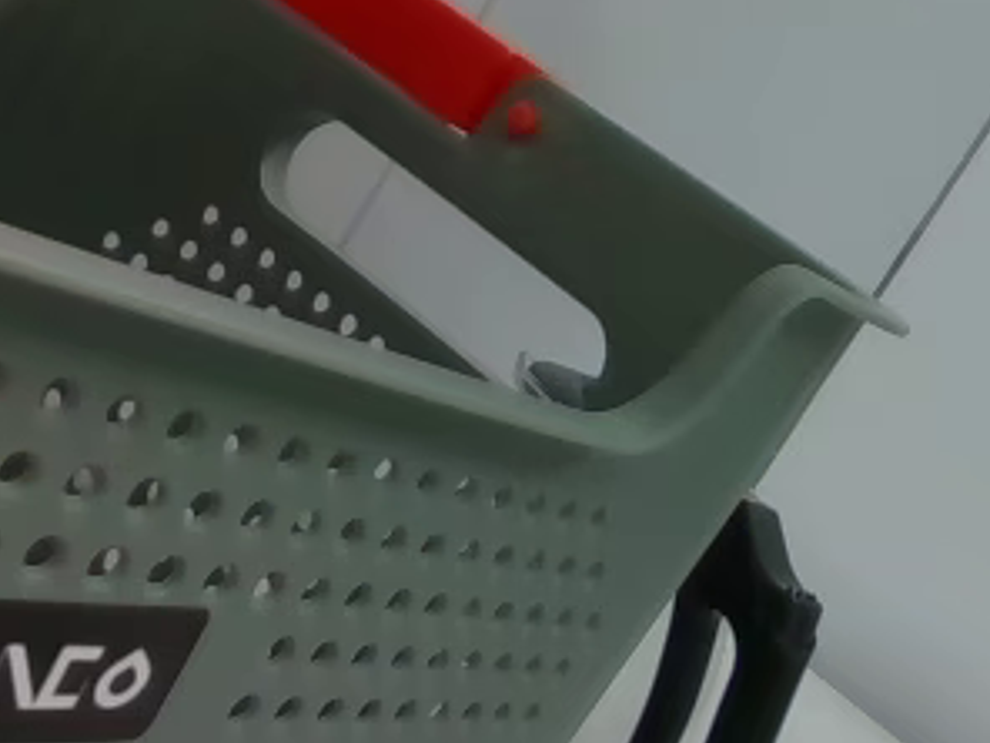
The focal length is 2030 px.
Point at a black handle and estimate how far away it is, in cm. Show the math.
Location: (747, 587)
Edge pixels: (658, 679), (779, 728)
Size in the image = √((779 - 658)² + (728 - 679)²) = 131 px
Physical size ≈ 3.8 cm
Depth = focal length · physical size / size in the image = 2030 · 3.8 / 131 = 58.9 cm
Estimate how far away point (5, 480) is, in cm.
23.4
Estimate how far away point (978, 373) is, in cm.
96.8
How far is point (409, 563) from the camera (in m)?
0.303
